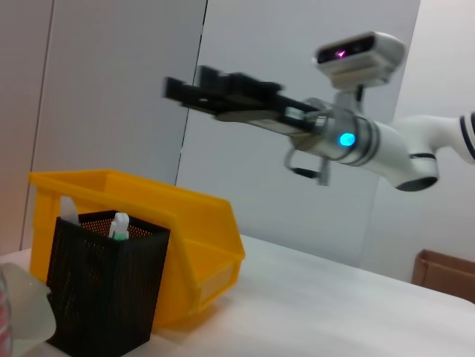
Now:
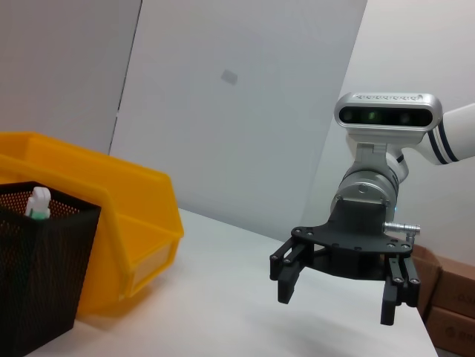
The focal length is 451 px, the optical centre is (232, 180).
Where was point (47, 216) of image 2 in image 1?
[127, 237]
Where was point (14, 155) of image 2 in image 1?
[95, 190]
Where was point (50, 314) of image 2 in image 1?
[130, 326]
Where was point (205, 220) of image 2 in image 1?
[267, 245]
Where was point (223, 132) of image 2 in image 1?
[280, 160]
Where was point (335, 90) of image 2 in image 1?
[388, 113]
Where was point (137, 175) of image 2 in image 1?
[201, 202]
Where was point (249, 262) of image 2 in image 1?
[310, 284]
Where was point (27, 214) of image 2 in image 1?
[110, 236]
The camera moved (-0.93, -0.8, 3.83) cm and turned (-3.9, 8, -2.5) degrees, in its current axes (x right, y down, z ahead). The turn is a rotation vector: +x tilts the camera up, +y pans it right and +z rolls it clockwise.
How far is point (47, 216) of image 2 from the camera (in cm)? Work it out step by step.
In image 1: (127, 237)
Lens distortion: small
Without the rotation = (127, 237) rotated by (3.9, -8, 2.5) degrees = (57, 202)
Disparity in y = 202 - 216 = -14 px
Pixels from centre = 202 - 180 = 22 px
Depth = (focal length · move down - pixels from centre · move ahead) / disparity = (451 · (-0.8) - 22 · 3.83) / (-14) = (-360.8 - 84.26) / (-14) = -445.06 / (-14) = 31.8 cm
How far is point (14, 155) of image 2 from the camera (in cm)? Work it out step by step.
In image 1: (95, 190)
Lens distortion: small
Without the rotation = (95, 190) rotated by (3.9, -8, 2.5) degrees = (23, 151)
Disparity in x = 23 - 14 = 9 px, too small to triangulate
Depth ≈ 51.9 cm
